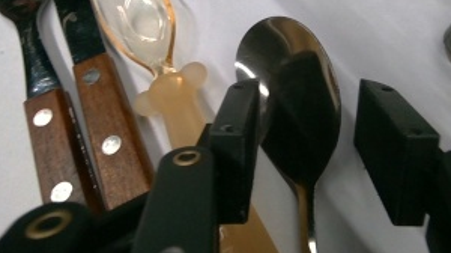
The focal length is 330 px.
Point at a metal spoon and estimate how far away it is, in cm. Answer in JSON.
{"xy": [289, 97], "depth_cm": 8.9}
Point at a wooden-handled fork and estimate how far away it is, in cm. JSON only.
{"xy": [26, 65], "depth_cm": 11.9}
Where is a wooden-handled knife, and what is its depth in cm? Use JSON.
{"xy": [81, 74], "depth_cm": 11.2}
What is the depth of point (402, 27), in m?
0.127
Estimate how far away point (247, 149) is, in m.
0.070
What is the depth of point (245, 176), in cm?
6.8
